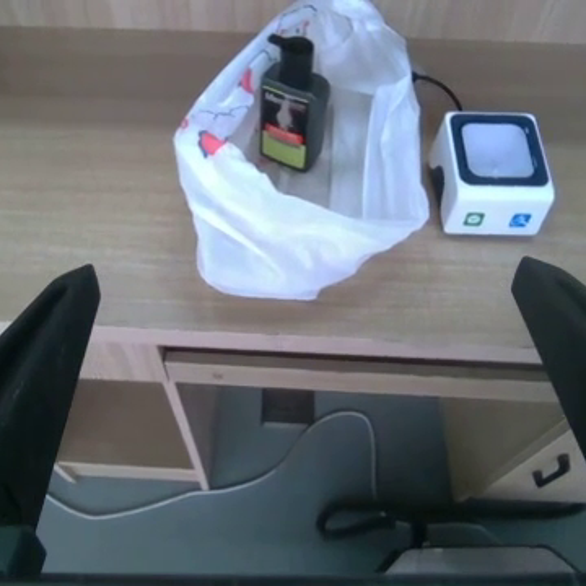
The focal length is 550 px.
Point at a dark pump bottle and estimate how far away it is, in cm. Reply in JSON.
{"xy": [295, 88], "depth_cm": 51.8}
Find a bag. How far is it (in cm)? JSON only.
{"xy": [292, 227], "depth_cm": 43.9}
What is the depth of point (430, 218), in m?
0.56
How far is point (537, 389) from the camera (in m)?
0.56
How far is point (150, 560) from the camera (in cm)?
103.5
